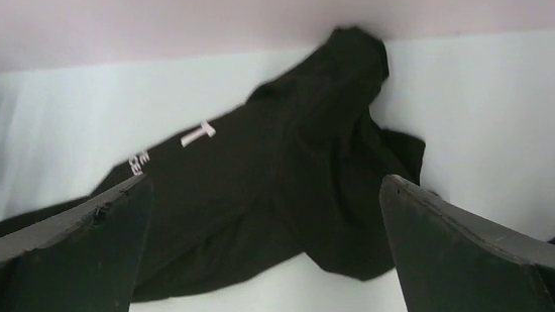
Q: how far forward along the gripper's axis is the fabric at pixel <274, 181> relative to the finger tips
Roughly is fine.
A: About 14 cm
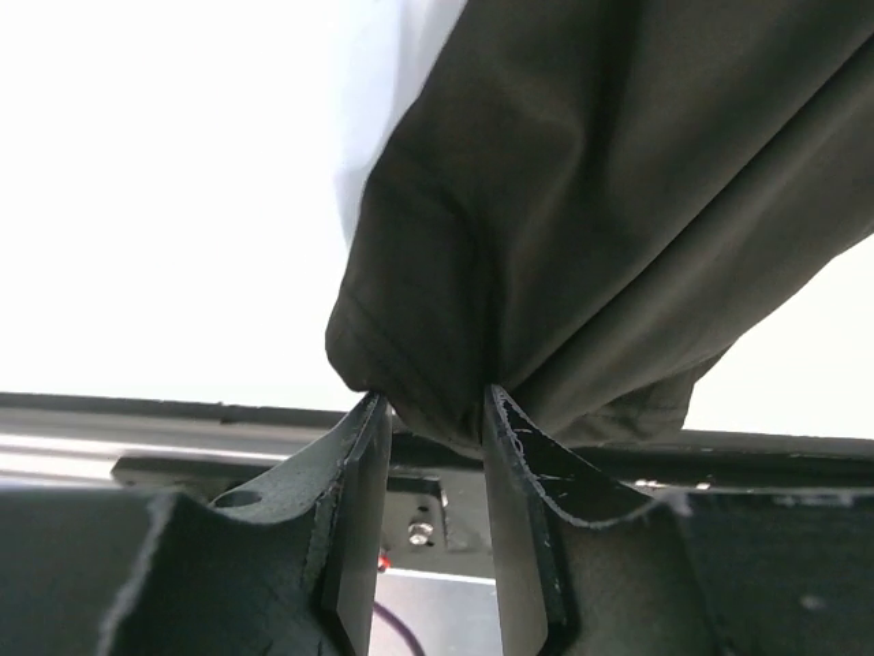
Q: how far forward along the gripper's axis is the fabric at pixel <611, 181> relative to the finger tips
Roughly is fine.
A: About 3 cm
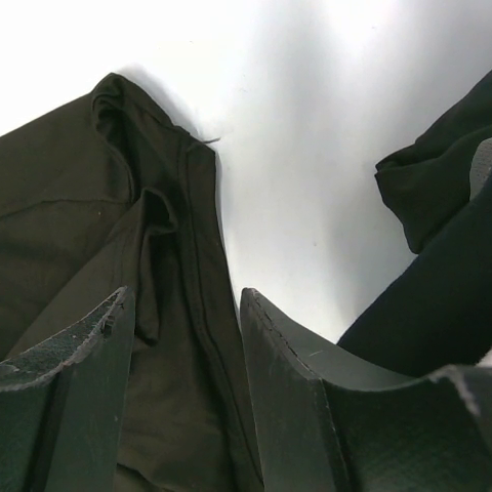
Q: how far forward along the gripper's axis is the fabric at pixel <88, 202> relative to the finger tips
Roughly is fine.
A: About 9 cm
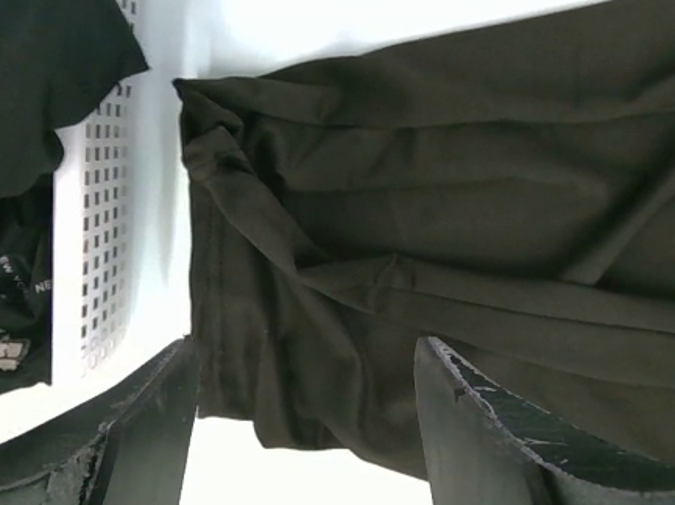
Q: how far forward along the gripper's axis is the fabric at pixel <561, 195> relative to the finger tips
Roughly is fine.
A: About 13 cm
